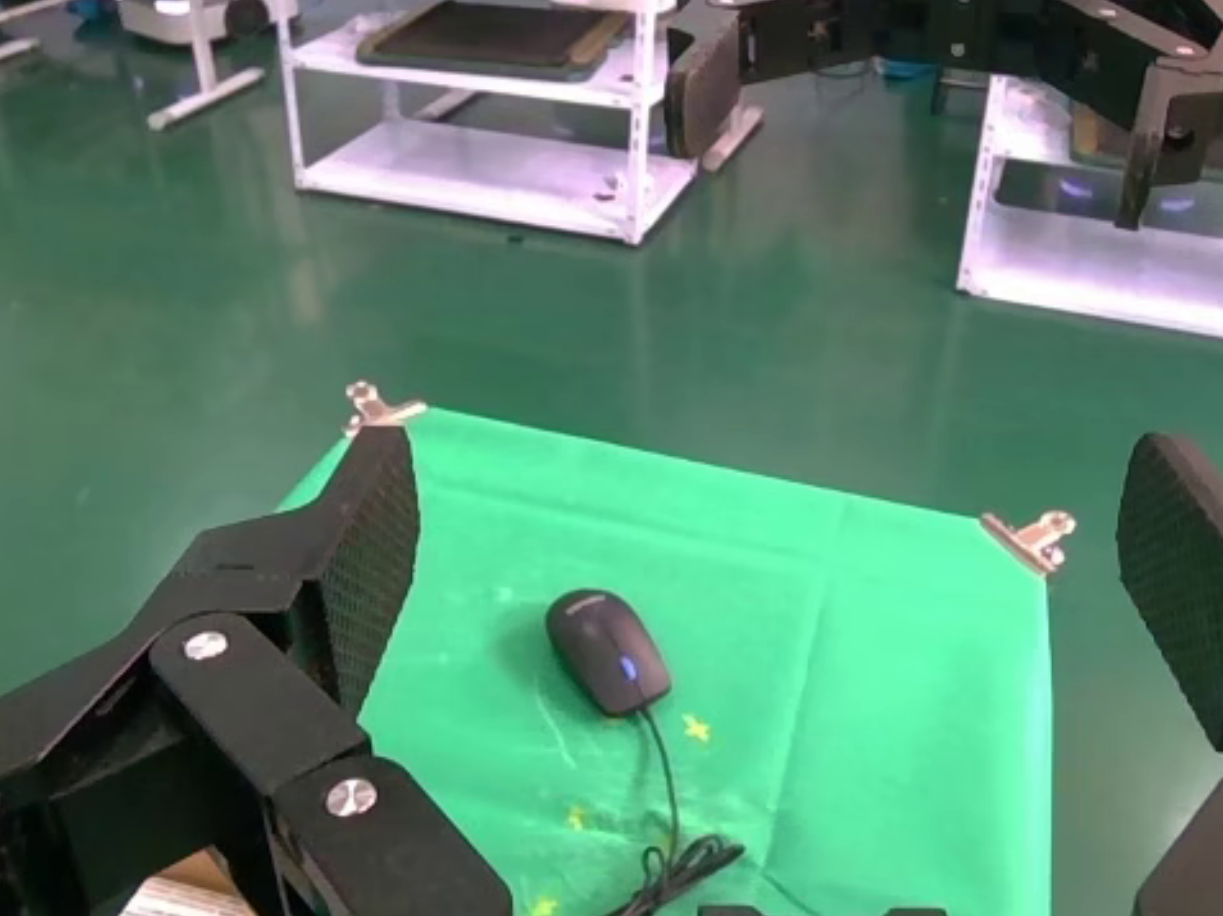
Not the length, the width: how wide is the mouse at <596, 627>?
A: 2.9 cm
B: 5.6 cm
B
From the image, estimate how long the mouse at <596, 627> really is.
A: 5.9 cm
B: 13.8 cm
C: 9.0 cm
C
